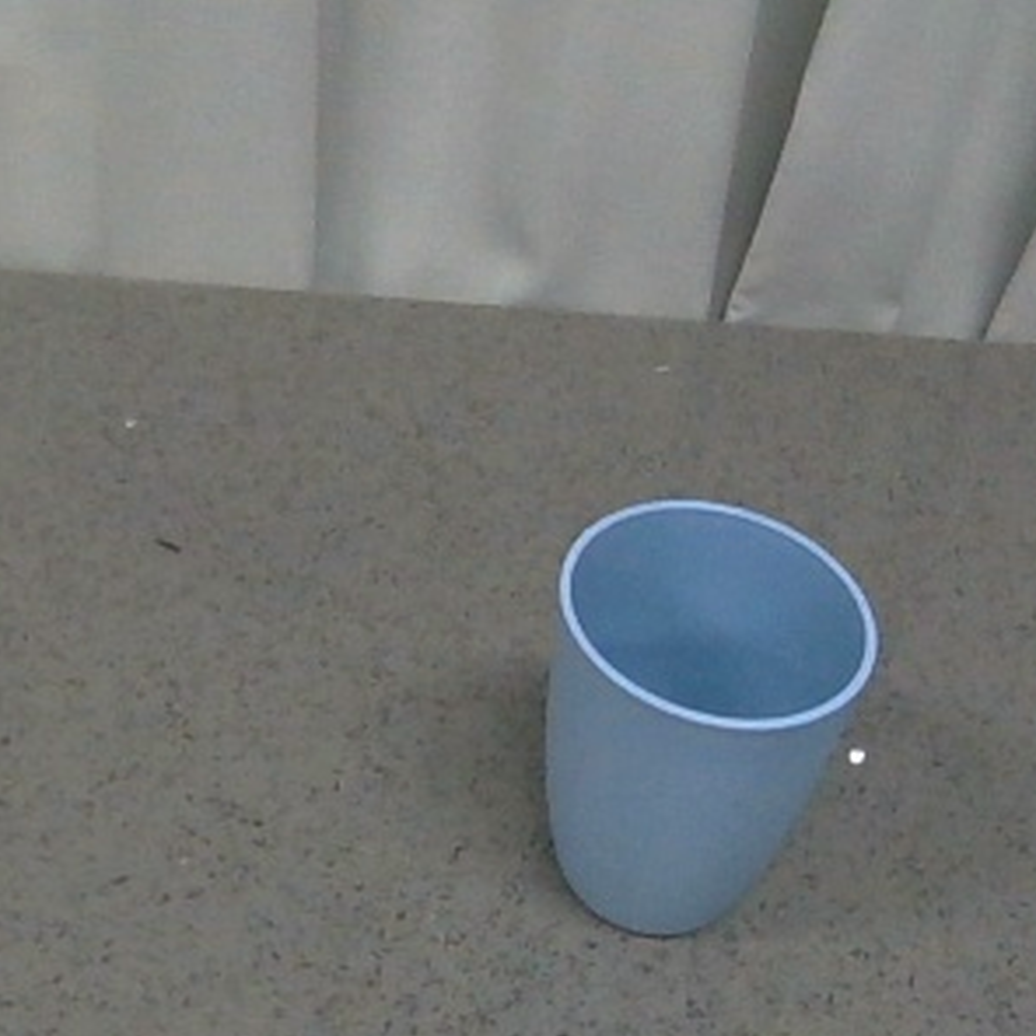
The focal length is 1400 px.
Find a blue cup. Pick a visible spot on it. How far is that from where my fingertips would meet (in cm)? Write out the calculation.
Where the fingertips would meet: at (501, 608), depth ≈ 10.2 cm
Blue cup: at (715, 663), depth ≈ 40.1 cm
Forward = object depth - fingertip depth = 40.1 - 10.2 = 29.9 cm
Right of the fingertips ≈ 9.2 cm
Down from the fingertips ≈ 7.0 cm
Straight-line distance = √(forward² + right² + down²) = √(29.9² + 9.2² + 7.0²) = 32.1 cm
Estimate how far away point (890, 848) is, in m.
0.42
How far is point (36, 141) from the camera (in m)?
0.64
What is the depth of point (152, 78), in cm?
60.8
